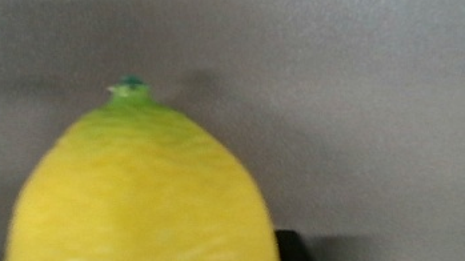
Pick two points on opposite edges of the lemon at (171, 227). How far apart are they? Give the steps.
Physical size ≈ 5.4 cm
Edges: (11, 227), (272, 227)
Size in the image = 272 − 11 = 261 px
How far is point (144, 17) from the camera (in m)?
0.139
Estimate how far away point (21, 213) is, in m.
0.105
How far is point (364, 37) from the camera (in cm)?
13.8
